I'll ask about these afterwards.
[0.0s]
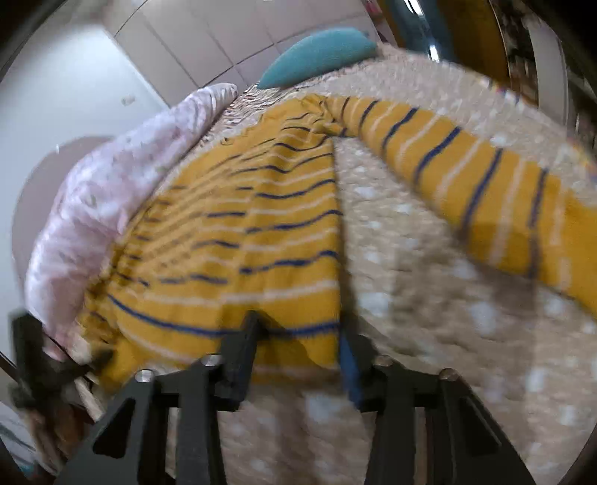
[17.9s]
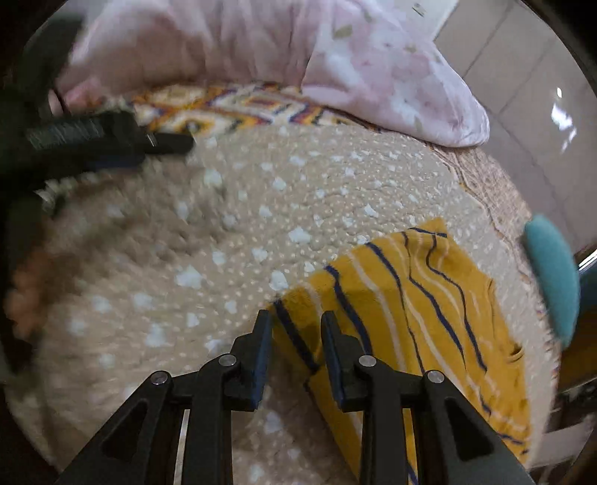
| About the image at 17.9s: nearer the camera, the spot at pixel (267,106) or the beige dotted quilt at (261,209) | beige dotted quilt at (261,209) |
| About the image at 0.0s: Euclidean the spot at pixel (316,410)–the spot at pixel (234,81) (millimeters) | 2332 |
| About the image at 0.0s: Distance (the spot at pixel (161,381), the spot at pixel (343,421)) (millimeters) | 96 |
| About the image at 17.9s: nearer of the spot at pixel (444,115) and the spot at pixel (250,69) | spot at pixel (250,69) |
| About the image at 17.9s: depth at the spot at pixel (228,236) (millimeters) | 162 |
